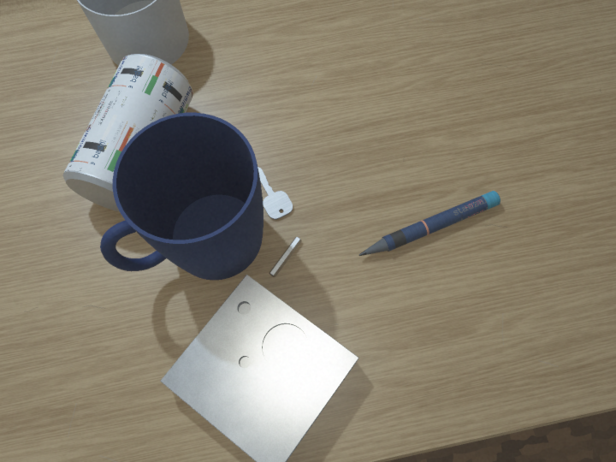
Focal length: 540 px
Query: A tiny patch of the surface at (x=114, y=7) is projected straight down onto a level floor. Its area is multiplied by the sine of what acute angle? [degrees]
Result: 2
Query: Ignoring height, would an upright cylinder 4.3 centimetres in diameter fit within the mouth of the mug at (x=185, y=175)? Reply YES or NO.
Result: YES
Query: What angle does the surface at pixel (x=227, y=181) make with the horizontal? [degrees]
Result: 84
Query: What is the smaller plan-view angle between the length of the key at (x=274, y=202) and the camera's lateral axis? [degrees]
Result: 62
